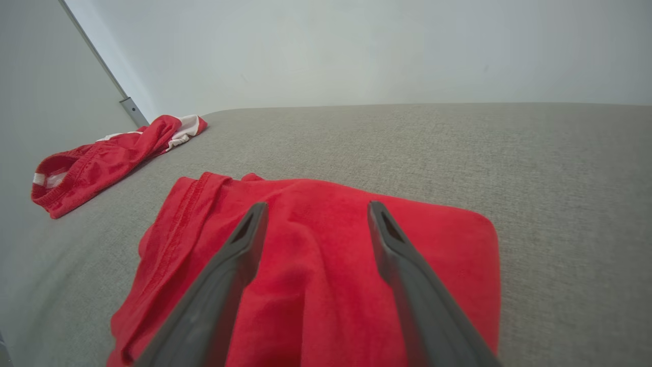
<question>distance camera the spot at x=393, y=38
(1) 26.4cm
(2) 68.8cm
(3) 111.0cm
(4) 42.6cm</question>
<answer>(4)</answer>
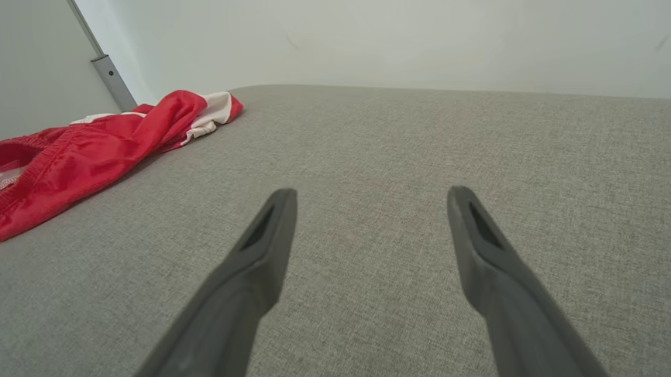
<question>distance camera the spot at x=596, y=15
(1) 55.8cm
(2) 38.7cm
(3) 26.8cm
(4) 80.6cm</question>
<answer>(2)</answer>
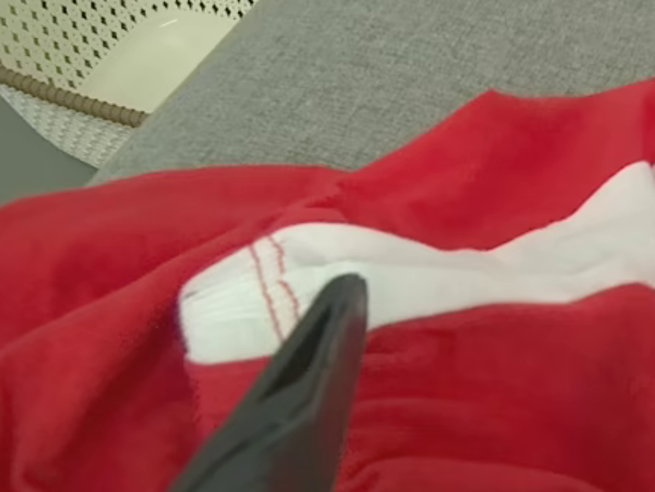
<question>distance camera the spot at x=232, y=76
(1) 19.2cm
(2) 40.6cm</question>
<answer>(1)</answer>
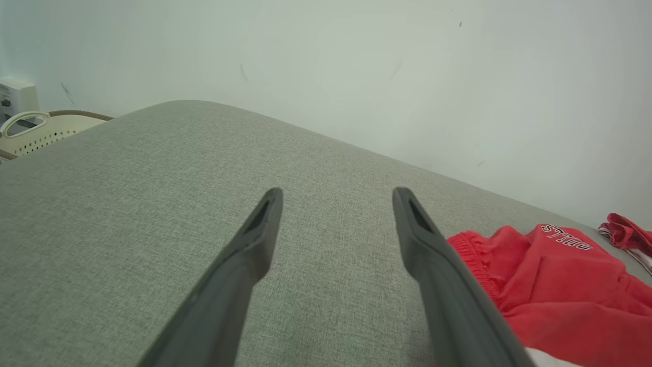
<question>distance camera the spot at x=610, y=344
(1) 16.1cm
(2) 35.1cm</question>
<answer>(1)</answer>
